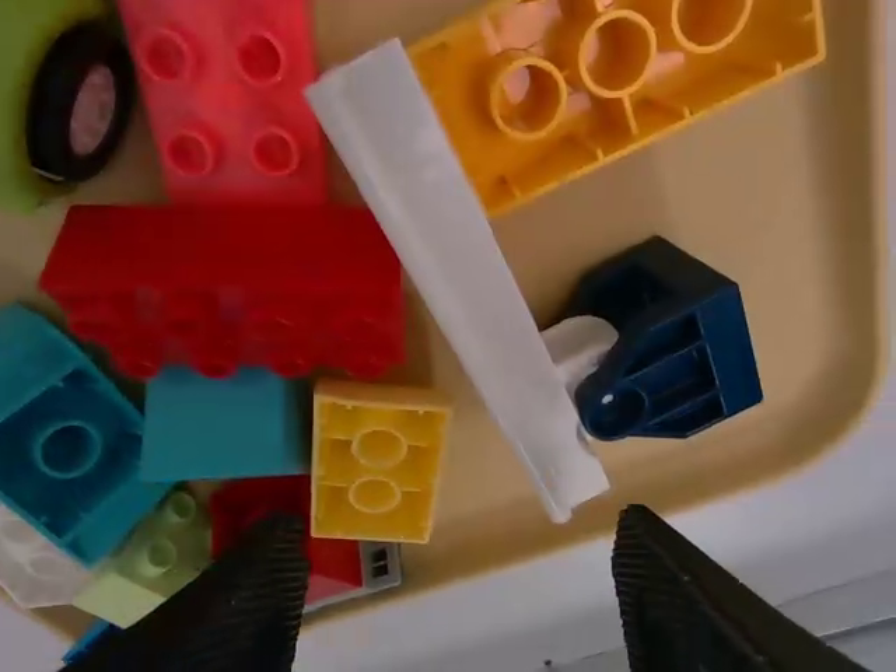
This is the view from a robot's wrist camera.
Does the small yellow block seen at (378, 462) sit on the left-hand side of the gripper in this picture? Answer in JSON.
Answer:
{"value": true}
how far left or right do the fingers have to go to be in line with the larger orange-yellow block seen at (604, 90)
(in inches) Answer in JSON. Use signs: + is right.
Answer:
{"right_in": 1.0}
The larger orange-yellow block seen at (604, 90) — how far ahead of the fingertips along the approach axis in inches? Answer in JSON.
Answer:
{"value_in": 1.4}
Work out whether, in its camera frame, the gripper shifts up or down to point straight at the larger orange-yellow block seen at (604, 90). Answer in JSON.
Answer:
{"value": "up"}
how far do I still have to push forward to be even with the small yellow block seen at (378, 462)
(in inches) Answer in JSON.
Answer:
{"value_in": 1.3}
